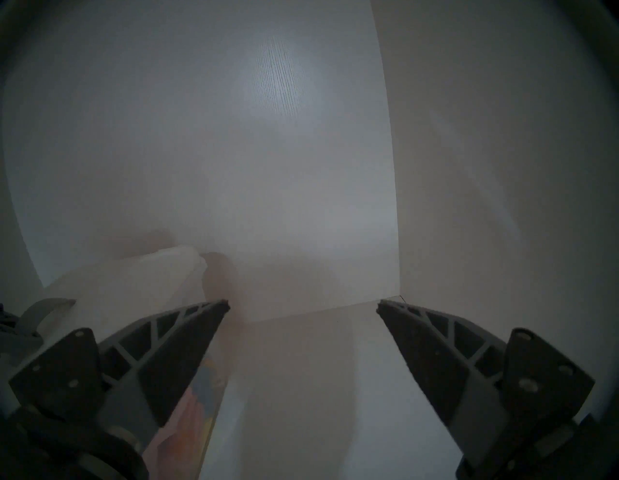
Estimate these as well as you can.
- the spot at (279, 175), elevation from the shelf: 32.8 cm
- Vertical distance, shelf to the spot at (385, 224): 18.9 cm
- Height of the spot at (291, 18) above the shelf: 60.2 cm
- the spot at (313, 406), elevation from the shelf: 0.0 cm
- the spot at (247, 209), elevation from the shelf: 27.4 cm
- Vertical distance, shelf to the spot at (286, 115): 43.3 cm
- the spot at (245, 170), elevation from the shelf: 34.9 cm
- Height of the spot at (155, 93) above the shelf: 52.9 cm
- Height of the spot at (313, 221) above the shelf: 22.4 cm
